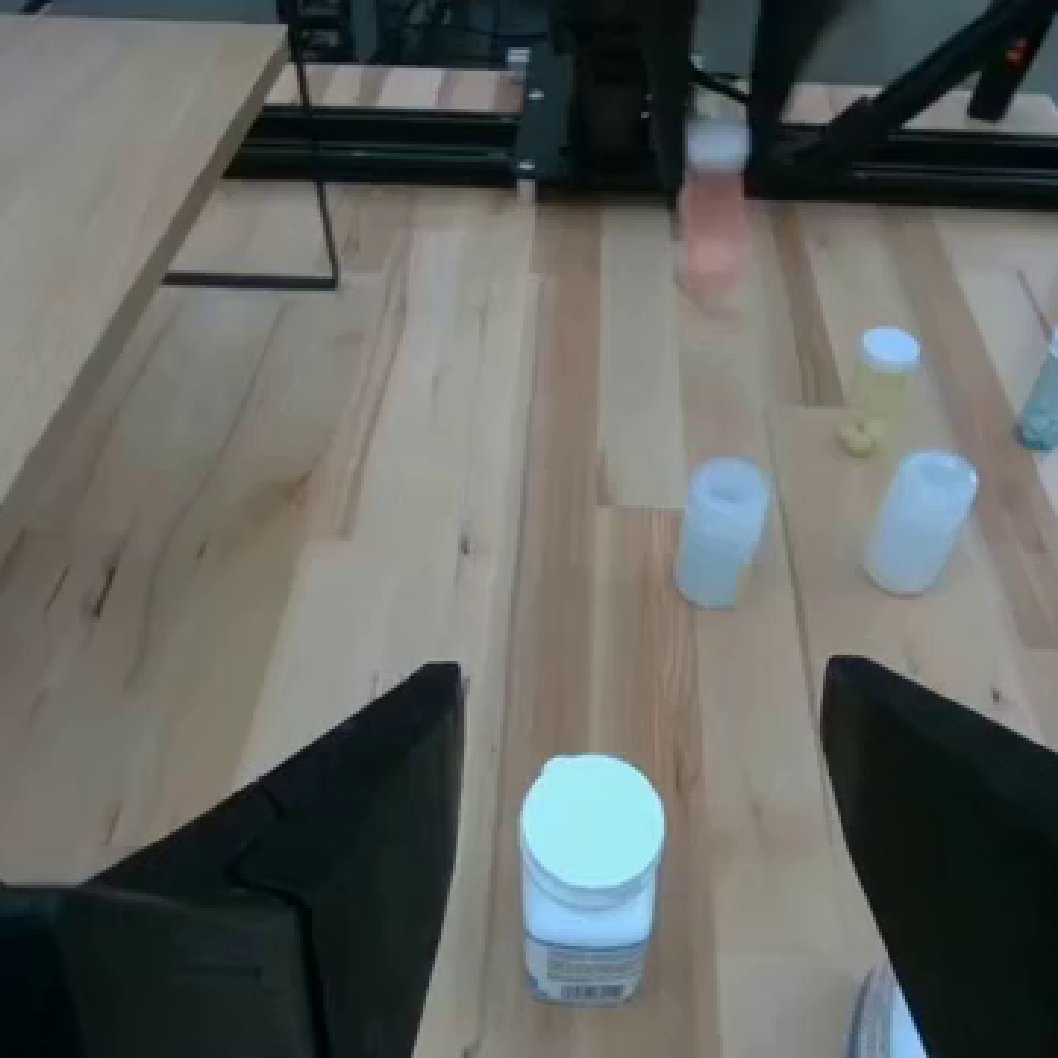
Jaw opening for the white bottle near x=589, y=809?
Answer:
3.6cm
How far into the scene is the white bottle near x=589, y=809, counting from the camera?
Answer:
25.9cm
